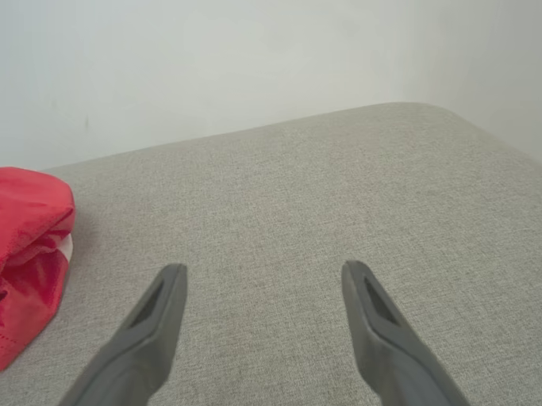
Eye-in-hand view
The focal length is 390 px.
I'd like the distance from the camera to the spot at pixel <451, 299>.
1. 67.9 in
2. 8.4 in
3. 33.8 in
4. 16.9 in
2. 8.4 in
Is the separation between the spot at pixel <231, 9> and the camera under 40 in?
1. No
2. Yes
2. Yes
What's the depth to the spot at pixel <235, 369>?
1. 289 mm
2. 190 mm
2. 190 mm
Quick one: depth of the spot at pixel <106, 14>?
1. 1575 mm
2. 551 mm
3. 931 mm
2. 551 mm
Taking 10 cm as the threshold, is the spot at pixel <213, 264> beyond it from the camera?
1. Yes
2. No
1. Yes
